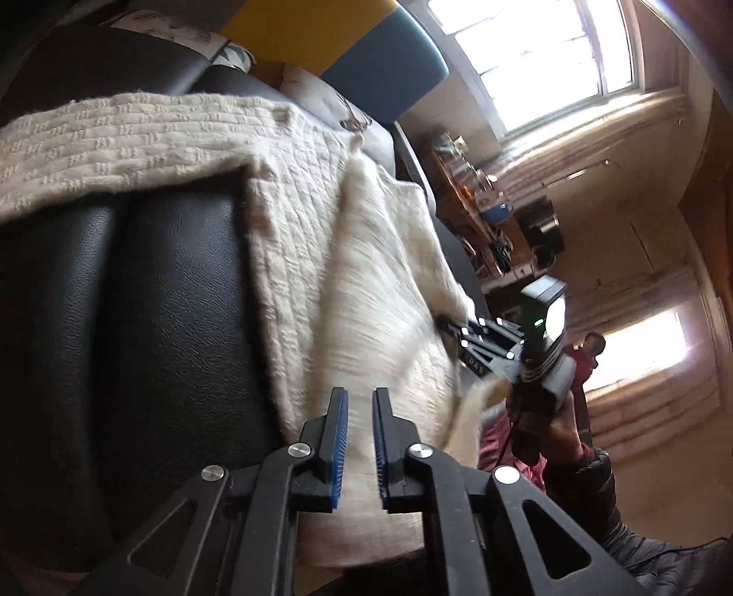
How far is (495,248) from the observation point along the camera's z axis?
1748 mm

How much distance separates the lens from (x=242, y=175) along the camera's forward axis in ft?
0.704

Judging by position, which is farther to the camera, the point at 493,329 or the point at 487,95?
the point at 487,95

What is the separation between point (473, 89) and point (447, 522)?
169.0 centimetres

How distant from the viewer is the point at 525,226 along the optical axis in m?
2.235

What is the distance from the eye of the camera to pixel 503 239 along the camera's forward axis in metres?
1.792

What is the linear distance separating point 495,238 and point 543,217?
882 mm

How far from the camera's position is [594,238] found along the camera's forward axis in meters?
2.103

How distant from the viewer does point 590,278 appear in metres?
2.199

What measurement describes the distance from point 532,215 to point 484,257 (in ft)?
3.209

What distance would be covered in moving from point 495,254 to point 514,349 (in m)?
1.757

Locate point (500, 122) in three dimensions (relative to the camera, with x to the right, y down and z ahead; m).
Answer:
(0.862, -1.210, 1.263)

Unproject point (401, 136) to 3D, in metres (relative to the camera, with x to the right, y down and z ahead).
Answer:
(0.160, -0.713, 0.925)

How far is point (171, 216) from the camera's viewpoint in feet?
0.525

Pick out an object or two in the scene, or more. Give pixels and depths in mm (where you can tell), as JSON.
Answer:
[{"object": "cluttered shelf", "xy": [481, 206], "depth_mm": 1596}, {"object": "black leather seat", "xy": [160, 298]}, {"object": "cream knitted sweater", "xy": [358, 284]}]

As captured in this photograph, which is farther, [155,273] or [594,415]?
[594,415]

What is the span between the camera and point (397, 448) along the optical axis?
85mm
